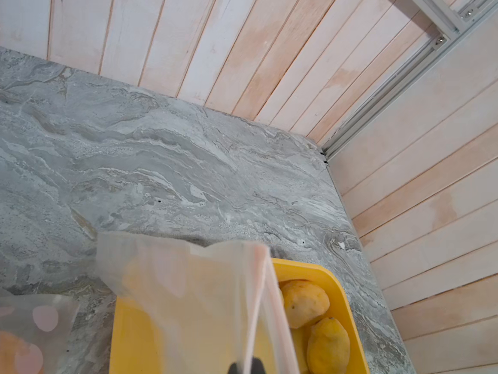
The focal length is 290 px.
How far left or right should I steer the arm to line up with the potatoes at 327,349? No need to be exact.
right: 11 cm
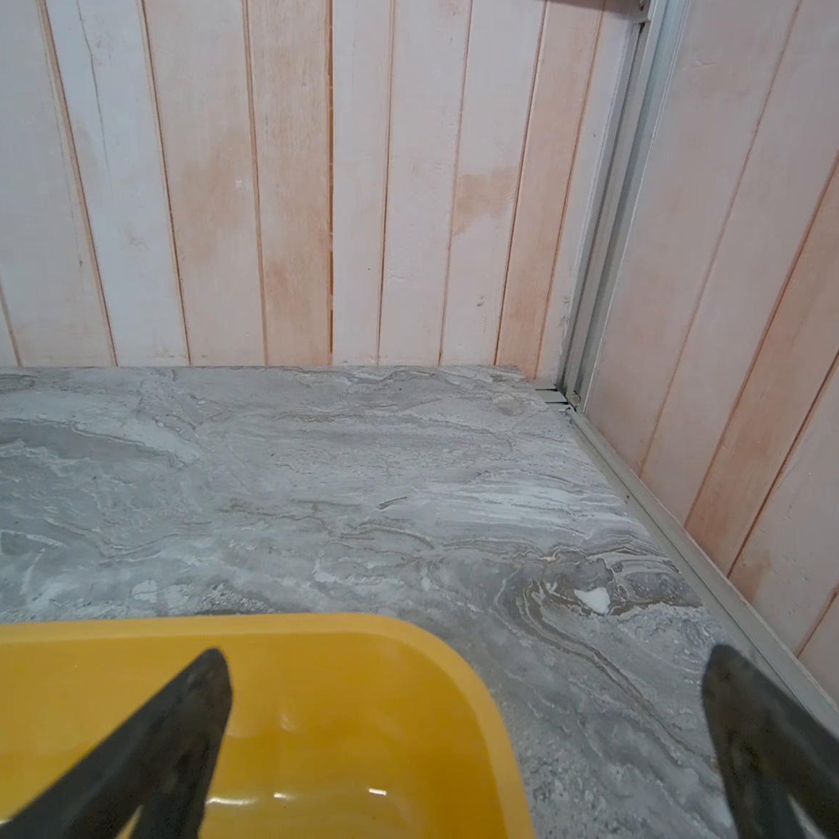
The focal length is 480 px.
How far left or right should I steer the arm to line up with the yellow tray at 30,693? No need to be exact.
left: 16 cm
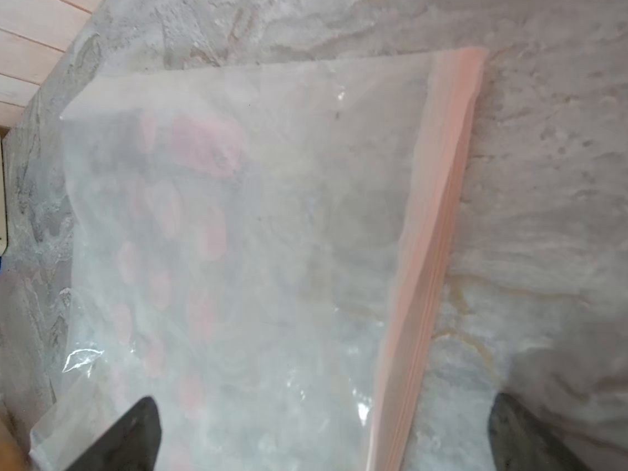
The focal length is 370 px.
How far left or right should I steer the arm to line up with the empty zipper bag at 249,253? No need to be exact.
left: 4 cm
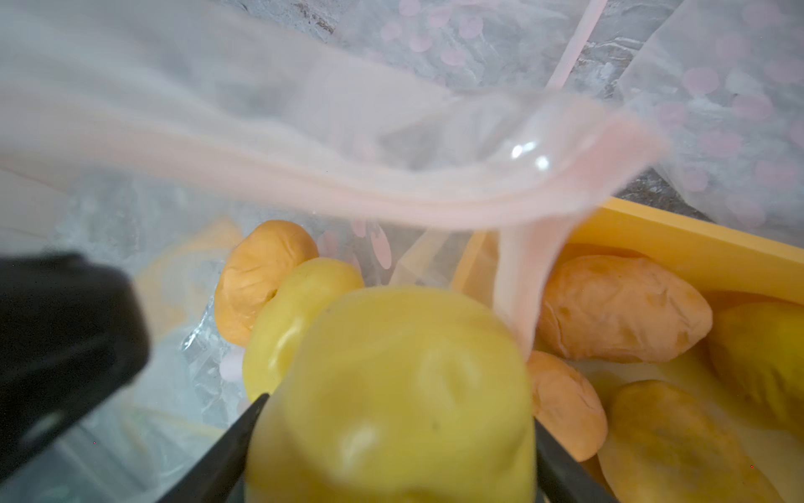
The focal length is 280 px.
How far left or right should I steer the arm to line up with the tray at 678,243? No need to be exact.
right: 17 cm
